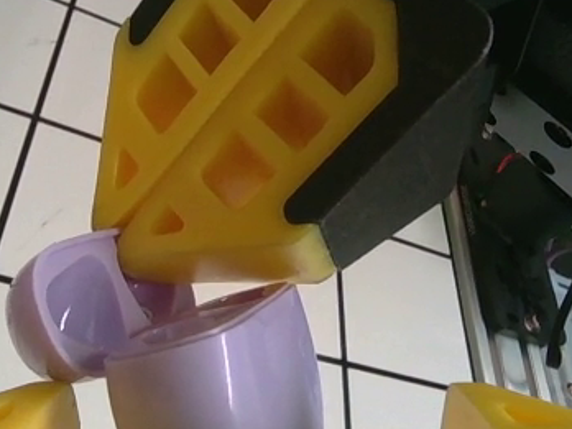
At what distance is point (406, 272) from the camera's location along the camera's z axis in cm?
44.5

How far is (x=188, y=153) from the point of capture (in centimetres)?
10.5

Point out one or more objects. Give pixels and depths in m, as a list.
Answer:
- case [214, 419]: 0.079 m

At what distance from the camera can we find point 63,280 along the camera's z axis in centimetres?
9.2

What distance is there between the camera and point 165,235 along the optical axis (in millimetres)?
106

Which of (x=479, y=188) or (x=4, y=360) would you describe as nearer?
(x=4, y=360)

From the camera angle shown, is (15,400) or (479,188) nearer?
(15,400)

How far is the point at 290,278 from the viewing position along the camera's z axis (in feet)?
0.366

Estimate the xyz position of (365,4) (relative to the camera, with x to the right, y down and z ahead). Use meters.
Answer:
(0.012, -0.031, 0.093)

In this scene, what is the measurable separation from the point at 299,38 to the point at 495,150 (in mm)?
497

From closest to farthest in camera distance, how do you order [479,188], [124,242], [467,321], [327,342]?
[124,242], [327,342], [467,321], [479,188]

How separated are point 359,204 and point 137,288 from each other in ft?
0.135

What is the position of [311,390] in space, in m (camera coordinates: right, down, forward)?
(0.004, 0.027, 0.104)

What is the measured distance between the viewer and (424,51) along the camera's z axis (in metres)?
0.089

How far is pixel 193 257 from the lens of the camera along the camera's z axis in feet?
0.344

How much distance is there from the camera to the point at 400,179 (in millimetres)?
104

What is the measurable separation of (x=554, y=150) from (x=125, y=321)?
0.294 feet

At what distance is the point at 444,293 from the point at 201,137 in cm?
37.6
